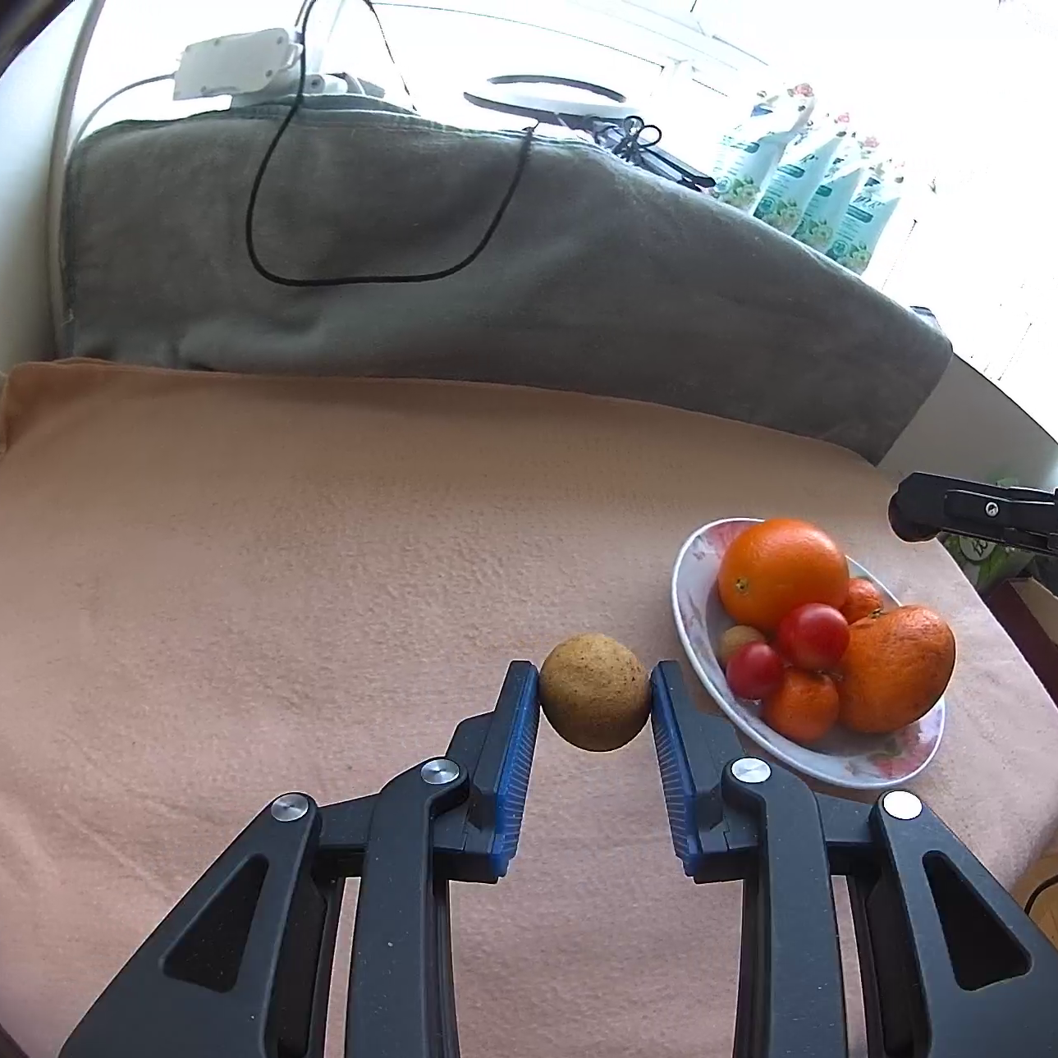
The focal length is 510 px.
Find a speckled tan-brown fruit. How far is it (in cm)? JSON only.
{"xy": [596, 692], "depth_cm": 11.1}
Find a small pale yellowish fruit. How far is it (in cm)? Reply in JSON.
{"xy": [742, 638], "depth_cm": 23.0}
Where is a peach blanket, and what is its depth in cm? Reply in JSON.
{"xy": [276, 574], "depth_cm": 19.9}
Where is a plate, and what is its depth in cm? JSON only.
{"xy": [691, 565], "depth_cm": 25.6}
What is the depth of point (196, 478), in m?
0.215
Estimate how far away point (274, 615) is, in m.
0.186
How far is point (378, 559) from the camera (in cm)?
22.6
